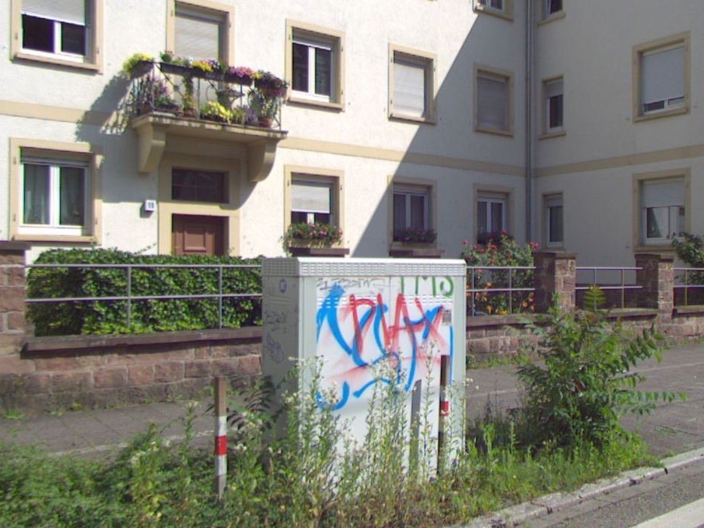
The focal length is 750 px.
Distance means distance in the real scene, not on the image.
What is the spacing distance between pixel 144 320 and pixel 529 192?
13709 mm

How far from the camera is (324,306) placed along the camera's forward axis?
4.70 metres

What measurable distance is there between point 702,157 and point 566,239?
414cm

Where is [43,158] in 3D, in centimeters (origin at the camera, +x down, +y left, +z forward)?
(-177, 534, 1319)

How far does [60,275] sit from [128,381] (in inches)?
61.8

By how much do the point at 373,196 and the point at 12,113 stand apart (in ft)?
25.0

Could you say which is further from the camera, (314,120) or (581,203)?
(581,203)

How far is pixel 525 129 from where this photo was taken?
1988 centimetres

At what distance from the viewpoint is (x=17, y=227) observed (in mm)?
12810

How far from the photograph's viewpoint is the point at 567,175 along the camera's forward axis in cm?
1927

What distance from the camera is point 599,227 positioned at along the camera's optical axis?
18.4m

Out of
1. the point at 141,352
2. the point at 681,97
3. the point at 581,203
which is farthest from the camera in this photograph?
the point at 581,203

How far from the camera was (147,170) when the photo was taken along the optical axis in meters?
13.9

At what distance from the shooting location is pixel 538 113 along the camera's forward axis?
2006 cm

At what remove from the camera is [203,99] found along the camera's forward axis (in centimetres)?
1473

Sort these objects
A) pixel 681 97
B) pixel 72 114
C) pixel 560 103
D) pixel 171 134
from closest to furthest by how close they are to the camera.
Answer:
1. pixel 72 114
2. pixel 171 134
3. pixel 681 97
4. pixel 560 103

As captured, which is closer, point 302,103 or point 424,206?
point 302,103

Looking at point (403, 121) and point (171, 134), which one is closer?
point (171, 134)

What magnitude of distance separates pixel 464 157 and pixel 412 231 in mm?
2621

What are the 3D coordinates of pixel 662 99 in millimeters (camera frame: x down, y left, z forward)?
(-4400, -8629, 20363)

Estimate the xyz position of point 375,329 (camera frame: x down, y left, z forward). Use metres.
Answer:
(0.42, -0.16, 4.91)

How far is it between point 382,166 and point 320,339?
12808 mm

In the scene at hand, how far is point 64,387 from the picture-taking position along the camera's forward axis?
7.37m
